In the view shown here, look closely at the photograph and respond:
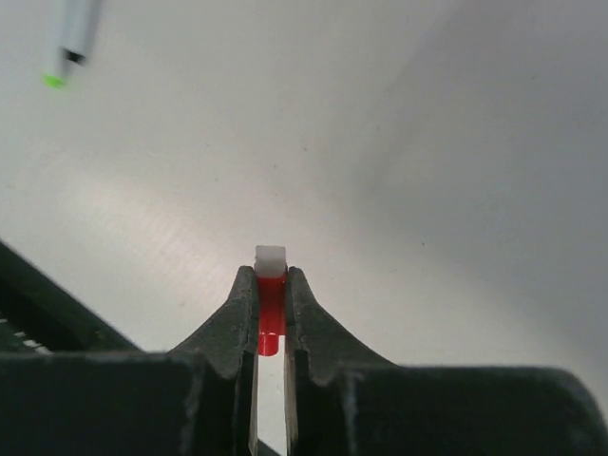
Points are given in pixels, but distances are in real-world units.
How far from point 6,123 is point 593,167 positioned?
310 mm

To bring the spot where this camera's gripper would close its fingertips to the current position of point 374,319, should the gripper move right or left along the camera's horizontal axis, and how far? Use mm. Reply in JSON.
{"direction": "right", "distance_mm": 50}

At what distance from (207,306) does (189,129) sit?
3.90 inches

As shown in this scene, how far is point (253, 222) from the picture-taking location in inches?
8.75

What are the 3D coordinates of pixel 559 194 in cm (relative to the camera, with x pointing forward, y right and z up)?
(21.2, 12.8, 1.7)

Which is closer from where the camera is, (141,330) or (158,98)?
(158,98)

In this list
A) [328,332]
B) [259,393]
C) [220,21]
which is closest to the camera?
[259,393]

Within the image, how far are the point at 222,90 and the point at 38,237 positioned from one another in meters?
0.138

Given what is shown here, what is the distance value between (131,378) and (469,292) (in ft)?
0.716

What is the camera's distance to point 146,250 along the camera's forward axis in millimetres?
228

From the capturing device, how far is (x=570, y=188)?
212mm

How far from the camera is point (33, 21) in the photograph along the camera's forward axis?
8.13 inches

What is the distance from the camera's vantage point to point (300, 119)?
0.692 ft

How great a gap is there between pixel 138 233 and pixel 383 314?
0.144 m

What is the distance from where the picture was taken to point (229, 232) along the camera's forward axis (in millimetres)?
224

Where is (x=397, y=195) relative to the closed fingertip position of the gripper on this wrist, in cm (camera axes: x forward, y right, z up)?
(6.7, 5.9, 3.4)

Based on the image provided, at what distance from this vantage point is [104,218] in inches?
8.87

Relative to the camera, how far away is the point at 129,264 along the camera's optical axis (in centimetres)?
23.0

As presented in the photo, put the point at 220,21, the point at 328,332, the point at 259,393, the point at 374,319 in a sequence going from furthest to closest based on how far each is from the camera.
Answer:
the point at 374,319 > the point at 220,21 > the point at 328,332 > the point at 259,393

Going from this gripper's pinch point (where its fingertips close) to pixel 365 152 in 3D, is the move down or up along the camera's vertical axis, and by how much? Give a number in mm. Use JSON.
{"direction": "up", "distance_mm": 56}

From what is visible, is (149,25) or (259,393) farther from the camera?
(149,25)

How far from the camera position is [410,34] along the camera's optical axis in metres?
0.201

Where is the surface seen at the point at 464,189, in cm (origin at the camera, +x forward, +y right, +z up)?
(21.4, 8.1, 2.0)

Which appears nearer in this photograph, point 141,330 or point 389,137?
point 389,137

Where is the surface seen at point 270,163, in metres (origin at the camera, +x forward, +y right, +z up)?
(0.216, -0.018, 0.034)

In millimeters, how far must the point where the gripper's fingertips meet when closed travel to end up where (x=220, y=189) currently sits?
87

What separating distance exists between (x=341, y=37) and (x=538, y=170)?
11.8cm
